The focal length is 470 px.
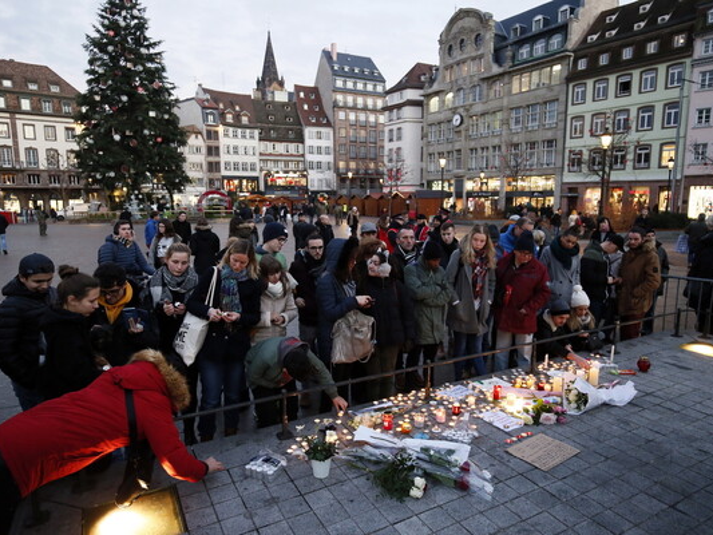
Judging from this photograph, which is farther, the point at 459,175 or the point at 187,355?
the point at 459,175

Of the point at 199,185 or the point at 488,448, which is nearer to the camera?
the point at 488,448

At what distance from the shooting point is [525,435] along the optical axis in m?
4.43

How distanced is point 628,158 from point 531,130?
9888 mm

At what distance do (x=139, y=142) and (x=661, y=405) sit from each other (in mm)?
34106

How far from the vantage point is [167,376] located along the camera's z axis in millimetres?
3105

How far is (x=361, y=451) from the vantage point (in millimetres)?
3971

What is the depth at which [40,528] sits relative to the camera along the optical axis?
3.12m

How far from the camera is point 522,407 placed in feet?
16.2

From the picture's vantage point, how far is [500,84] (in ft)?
160

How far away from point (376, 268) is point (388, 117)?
67.7 metres

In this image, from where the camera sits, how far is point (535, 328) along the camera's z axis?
6259 millimetres

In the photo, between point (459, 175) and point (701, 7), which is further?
point (459, 175)

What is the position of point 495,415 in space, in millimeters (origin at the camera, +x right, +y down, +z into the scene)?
(1426, 1514, 4784)

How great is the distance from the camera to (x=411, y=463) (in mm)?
3730

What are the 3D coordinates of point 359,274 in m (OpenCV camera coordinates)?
(0.03, 0.08, 5.26)

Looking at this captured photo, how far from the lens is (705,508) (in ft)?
11.4

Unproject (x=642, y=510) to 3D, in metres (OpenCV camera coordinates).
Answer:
(2.09, 1.77, 3.42)

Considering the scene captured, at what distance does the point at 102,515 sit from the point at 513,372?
462 centimetres

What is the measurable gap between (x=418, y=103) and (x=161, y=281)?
214 feet

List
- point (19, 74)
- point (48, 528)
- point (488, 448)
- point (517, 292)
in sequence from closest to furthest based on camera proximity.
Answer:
point (48, 528) → point (488, 448) → point (517, 292) → point (19, 74)

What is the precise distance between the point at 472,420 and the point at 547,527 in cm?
153

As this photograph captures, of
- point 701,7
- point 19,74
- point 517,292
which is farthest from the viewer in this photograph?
point 19,74
